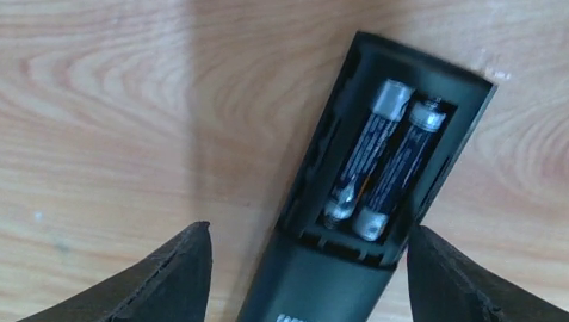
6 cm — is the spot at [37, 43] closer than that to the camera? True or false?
false
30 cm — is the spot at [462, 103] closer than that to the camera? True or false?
true
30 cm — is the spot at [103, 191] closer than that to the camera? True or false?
true
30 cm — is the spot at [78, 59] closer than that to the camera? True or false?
true
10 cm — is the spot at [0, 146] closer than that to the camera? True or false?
false
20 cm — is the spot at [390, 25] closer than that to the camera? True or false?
true
